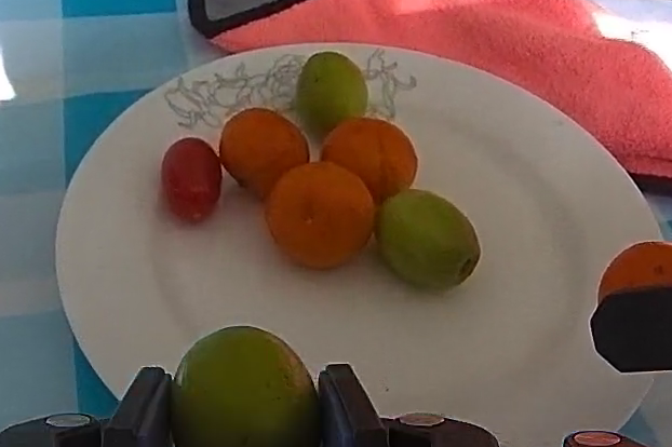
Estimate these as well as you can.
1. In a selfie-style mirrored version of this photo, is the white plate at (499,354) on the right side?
no
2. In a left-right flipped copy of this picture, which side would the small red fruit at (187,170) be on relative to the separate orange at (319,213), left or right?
right
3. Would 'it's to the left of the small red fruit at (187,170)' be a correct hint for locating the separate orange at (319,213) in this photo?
no
